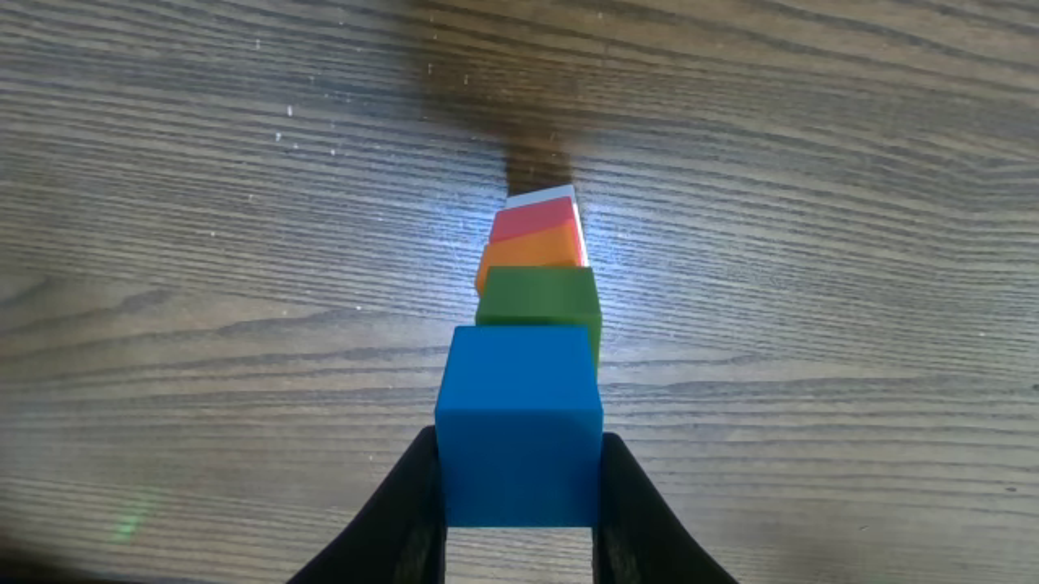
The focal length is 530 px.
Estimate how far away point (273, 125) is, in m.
0.19
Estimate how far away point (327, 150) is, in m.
0.20
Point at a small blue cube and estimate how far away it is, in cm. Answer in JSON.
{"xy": [517, 403], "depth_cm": 8.0}
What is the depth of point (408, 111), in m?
0.19
